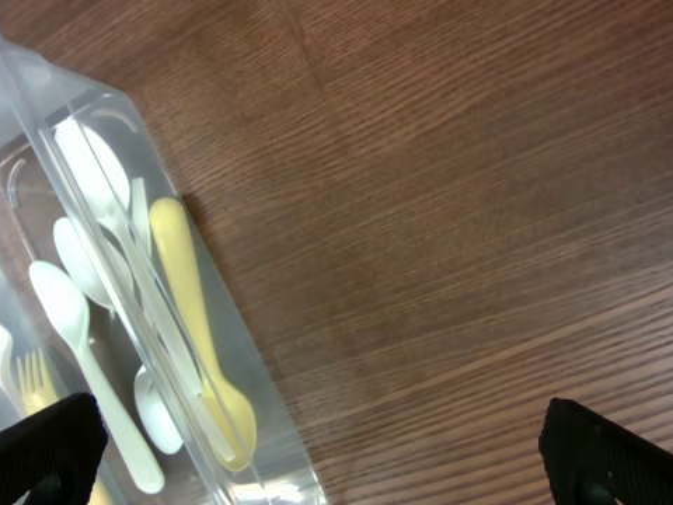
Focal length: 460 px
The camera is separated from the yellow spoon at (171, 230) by 0.248 m.
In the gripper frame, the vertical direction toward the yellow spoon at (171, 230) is down.
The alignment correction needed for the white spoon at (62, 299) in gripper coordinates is 0.154 m left and 0.066 m down.
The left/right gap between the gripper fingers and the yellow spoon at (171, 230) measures 0.083 m left.
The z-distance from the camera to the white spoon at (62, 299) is 0.268 m.
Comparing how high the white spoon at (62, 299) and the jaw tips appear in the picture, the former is higher.
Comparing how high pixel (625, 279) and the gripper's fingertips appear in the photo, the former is higher.
